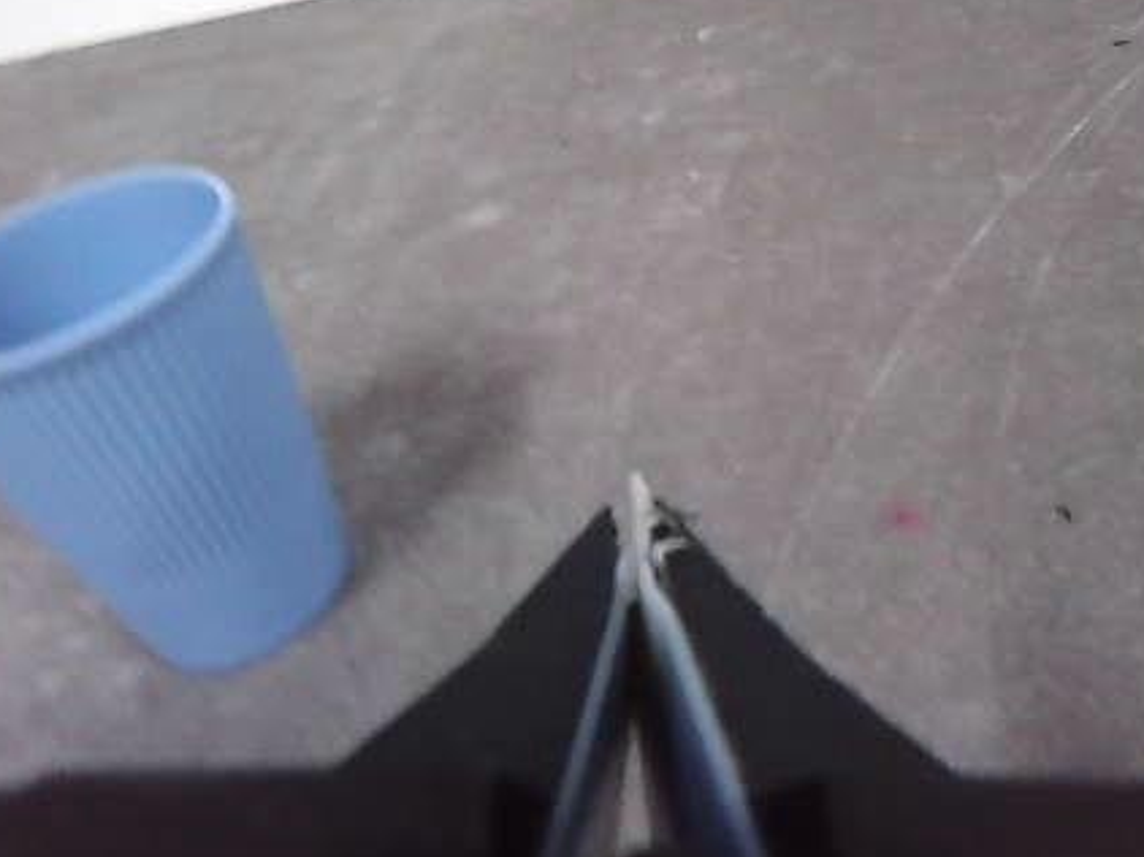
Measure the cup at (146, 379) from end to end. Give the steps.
Actual span ~ 12.6 cm
Edges: (0, 217), (338, 591)
Span in pixels = sqrt((338 - 0)**2 + (591 - 217)**2) = 504 px
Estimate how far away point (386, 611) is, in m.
0.314
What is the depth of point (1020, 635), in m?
0.260
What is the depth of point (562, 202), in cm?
47.2
